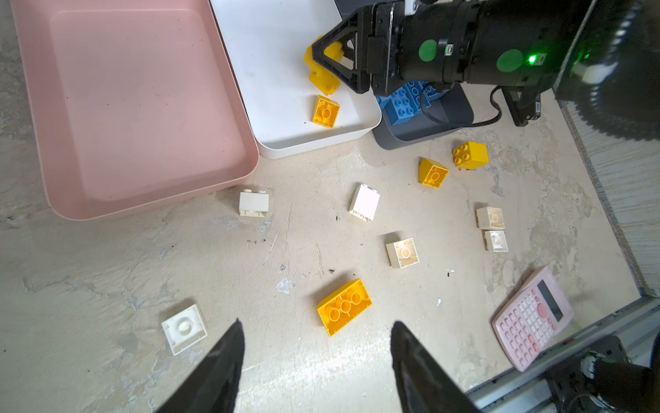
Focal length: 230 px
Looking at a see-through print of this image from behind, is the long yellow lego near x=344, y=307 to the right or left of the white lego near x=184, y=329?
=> left
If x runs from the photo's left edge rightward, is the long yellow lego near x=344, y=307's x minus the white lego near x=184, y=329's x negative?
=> no
